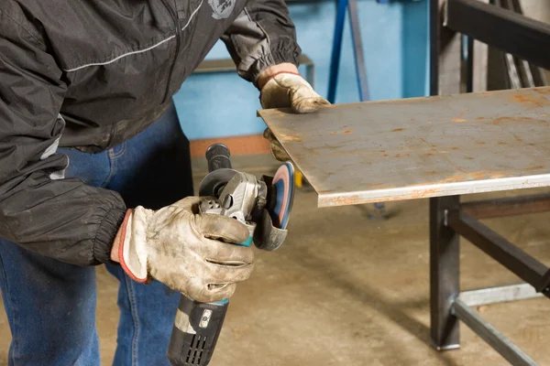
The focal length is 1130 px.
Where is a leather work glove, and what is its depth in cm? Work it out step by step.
Position in the image: (184, 250)
Edges: (120, 235), (252, 264)
Span in pixels = √((252 − 120)² + (264 − 235)²) = 135 px
Real span ≈ 22.5 cm
Depth = focal length × real span / span in pixels = 1130 × 22.5 / 135 = 188.3 cm
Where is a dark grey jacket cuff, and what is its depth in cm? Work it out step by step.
Position in the image: (107, 235)
Edges: (99, 262), (116, 209)
Span in pixels = √((116 − 99)² + (262 − 209)²) = 56 px
Real span ≈ 9.4 cm
Depth = focal length × real span / span in pixels = 1130 × 9.4 / 56 = 189.7 cm
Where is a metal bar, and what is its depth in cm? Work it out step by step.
Position in the image: (443, 274)
Edges: (443, 198), (443, 349)
Span in pixels = 349 − 198 = 151 px
Real span ≈ 38.7 cm
Depth = focal length × real span / span in pixels = 1130 × 38.7 / 151 = 289.6 cm
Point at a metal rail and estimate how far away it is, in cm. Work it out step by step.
Position in the image: (499, 295)
Edges: (458, 297), (542, 294)
Span in pixels = √((542 − 458)² + (297 − 294)²) = 84 px
Real span ≈ 21.3 cm
Depth = focal length × real span / span in pixels = 1130 × 21.3 / 84 = 286.5 cm
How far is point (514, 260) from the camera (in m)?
2.60
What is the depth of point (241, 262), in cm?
191.8
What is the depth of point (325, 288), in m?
3.36
